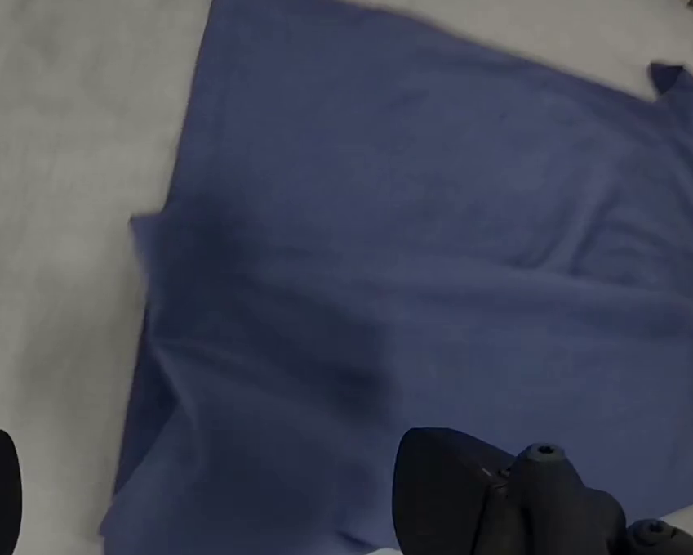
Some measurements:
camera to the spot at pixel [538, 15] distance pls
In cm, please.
It's about 43.0 centimeters away.
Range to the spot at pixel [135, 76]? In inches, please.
Roughly 8.8 inches from the viewpoint.
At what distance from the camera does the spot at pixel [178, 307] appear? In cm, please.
Maybe 17.9 centimeters.
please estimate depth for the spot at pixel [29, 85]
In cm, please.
Maybe 19.7 centimeters.
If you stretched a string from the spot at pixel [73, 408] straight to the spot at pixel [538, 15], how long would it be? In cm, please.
That's roughly 53.4 centimeters.
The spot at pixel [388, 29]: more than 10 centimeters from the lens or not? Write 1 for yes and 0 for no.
1
